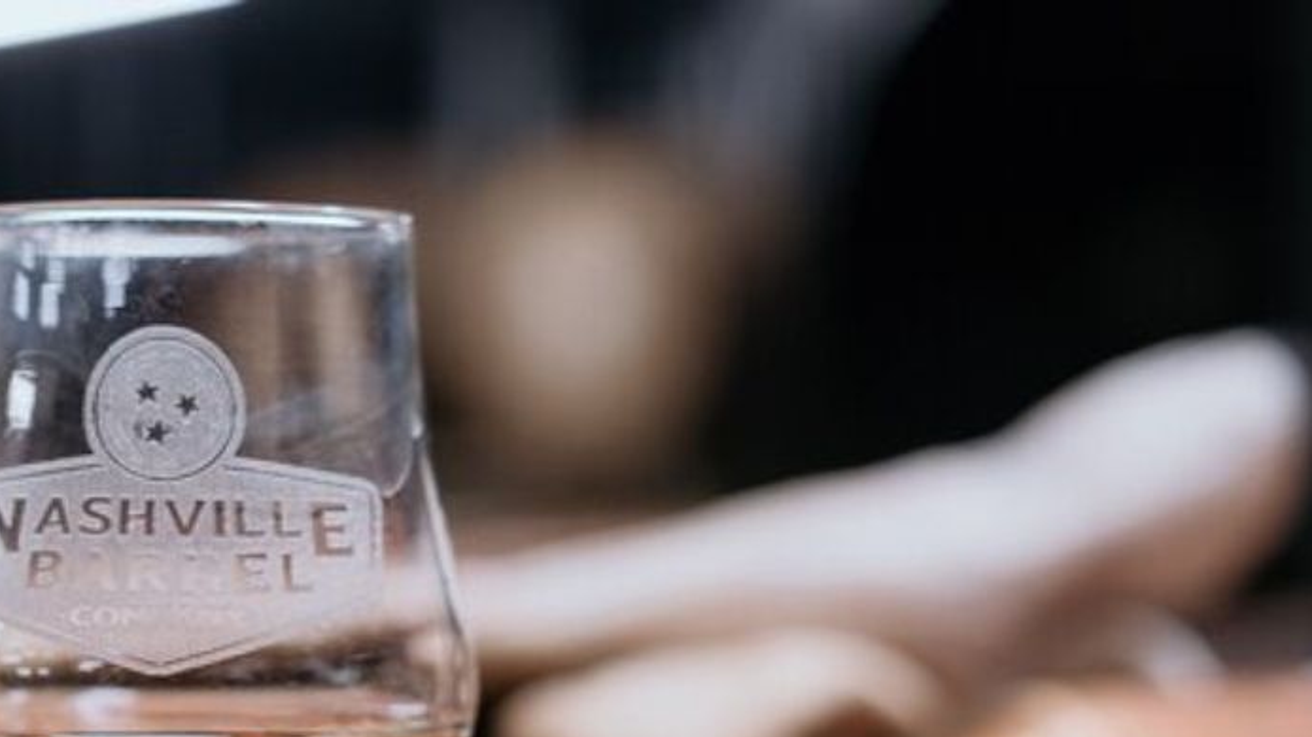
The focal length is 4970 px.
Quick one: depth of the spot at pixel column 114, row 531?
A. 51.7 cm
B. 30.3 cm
A

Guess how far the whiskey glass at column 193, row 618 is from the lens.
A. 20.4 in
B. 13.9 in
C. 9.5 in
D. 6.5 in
A

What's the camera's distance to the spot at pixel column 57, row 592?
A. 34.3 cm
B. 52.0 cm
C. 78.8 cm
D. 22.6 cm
B

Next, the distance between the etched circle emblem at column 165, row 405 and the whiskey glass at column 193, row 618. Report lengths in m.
0.022 m

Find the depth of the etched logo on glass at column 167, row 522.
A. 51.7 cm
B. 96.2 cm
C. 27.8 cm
A

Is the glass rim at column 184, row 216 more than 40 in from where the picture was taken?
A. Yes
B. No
B

